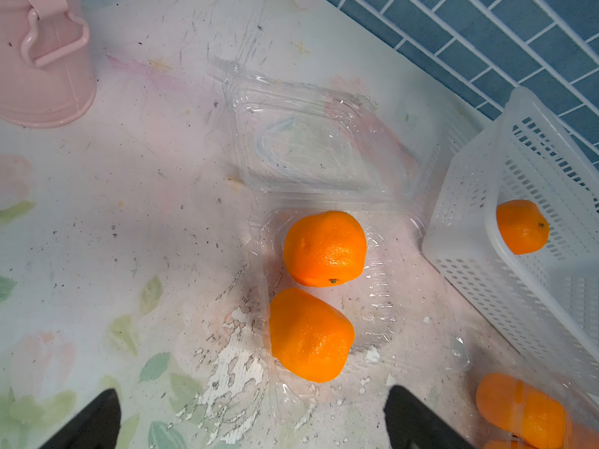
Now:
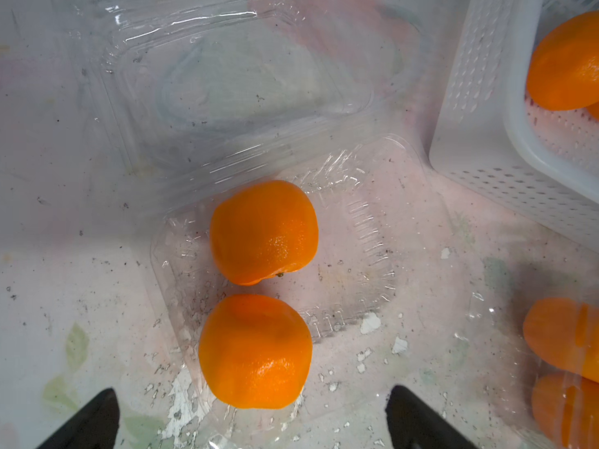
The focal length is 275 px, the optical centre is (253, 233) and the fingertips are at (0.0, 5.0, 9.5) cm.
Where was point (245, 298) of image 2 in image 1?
[304, 292]
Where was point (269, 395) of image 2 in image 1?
[320, 367]
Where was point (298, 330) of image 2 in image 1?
[346, 321]
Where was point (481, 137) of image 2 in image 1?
[464, 236]
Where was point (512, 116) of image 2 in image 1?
[489, 223]
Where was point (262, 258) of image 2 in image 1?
[330, 261]
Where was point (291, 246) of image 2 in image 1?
[350, 260]
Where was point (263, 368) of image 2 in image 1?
[326, 337]
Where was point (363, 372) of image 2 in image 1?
[363, 395]
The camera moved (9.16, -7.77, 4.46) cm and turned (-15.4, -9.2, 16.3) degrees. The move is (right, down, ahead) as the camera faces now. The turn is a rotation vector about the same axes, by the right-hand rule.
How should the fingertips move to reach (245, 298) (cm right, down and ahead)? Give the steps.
In image 1: (304, 292)
Lens distortion: small
Without the rotation = (304, 292) rotated by (15.4, 9.2, -16.3) degrees = (355, 195)
Parallax in x = 355 - 245 = 110 px
Pixels from centre = 355 - 253 = 102 px
Depth = (focal length · move right - pixels from centre · move ahead) / parallax = (275 · 9.16 - 102 · 4.46) / 110 = (2519 - 454.92) / 110 = 2064.08 / 110 = 18.8 cm
Right of the camera ≈ -0.5 cm
Down from the camera ≈ 4.1 cm
From the fingertips = (right, down, depth) - fingertips = (-0.5, 4.1, 18.8) - (0.0, 5.0, 9.5) = (-0.5, -0.9, 9.3) cm
Would closing now pinch that exact spot? no
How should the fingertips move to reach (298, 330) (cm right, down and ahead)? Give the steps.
In image 1: (346, 321)
Lens distortion: small
Without the rotation = (346, 321) rotated by (15.4, 9.2, -16.3) degrees = (405, 212)
Parallax in y = 212 - 330 = -118 px
Pixels from centre = 212 - 233 = -21 px
Depth = (focal length · move down - pixels from centre · move ahead) / parallax = (275 · (-7.77) - (-21) · 4.46) / (-118) = (-2136.75 - (-93.66)) / (-118) = -2043.09 / (-118) = 17.3 cm
Right of the camera ≈ 2.9 cm
Down from the camera ≈ 5.7 cm
From the fingertips = (right, down, depth) - fingertips = (2.9, 5.7, 17.3) - (0.0, 5.0, 9.5) = (2.9, 0.7, 7.8) cm
Would closing now pinch that exact spot? no
